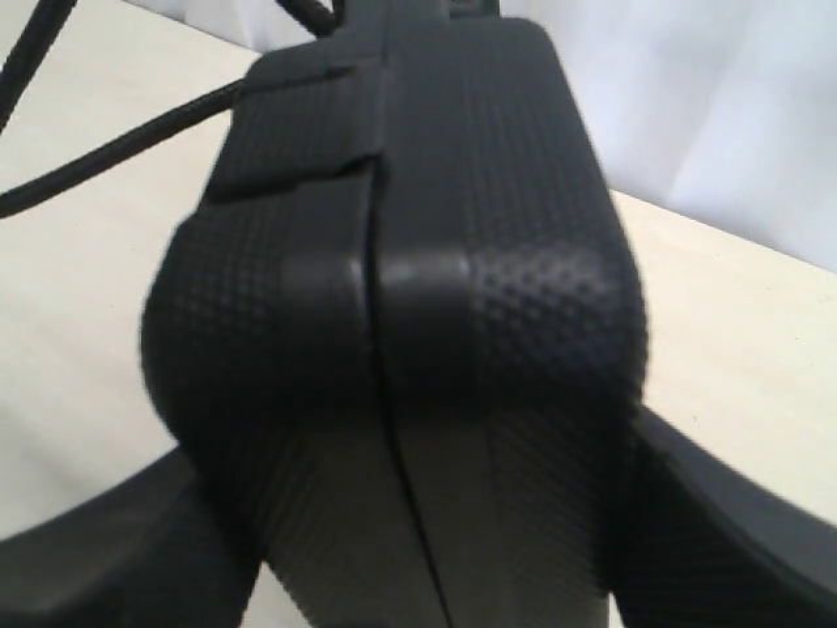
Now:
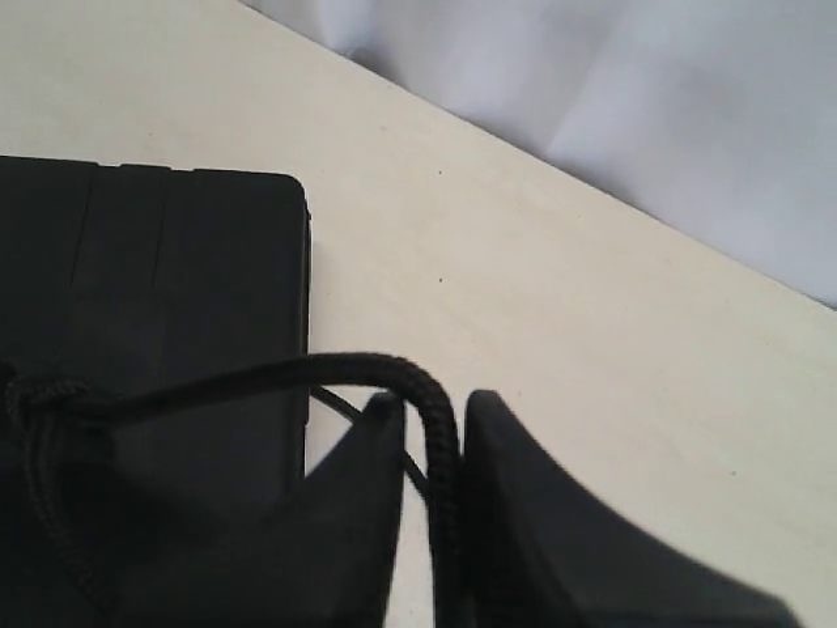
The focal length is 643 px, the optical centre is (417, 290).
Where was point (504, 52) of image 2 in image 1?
[622, 92]
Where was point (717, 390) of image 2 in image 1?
out of view
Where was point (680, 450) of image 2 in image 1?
out of view
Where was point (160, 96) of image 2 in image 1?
hidden
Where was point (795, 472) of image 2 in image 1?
out of view
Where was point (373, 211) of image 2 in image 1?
hidden
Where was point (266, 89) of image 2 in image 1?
hidden
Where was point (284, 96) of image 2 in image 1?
hidden
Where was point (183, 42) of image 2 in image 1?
hidden
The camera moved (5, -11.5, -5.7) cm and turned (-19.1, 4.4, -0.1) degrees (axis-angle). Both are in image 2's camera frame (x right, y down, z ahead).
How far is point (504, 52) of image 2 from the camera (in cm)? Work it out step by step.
Match in image 1: (622, 92)
Lens distortion: small
Corrected for the turn = (622, 92) rotated by (19.1, -4.4, 0.1) degrees = (601, -172)
Shift in y = -172 - 52 = -224 px
Pixels from centre = -172 - 290 = -462 px
Depth = (focal length * move down - pixels from centre * move ahead) / shift = (643 * (-11.5) - (-462) * (-5.7)) / (-224) = (-7394.5 - 2633.4) / (-224) = -10027.9 / (-224) = 44.8 cm
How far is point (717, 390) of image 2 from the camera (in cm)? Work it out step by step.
Match in image 1: out of view, so can't triangulate
Depth by eye ~ 43.4 cm
